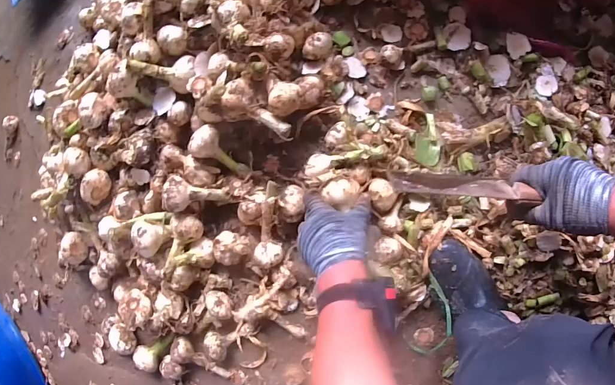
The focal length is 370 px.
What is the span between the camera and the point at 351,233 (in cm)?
44.6

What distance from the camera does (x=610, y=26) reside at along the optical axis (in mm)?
438

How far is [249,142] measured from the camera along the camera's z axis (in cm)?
55.6

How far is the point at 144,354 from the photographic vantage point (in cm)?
60.6

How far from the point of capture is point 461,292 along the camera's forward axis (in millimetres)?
492

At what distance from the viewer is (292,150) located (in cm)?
57.5

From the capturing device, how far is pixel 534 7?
18.12 inches

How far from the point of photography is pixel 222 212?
1.976ft

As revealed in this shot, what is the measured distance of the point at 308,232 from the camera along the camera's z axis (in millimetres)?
474

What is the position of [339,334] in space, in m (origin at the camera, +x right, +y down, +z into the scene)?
(0.028, 0.144, 0.356)
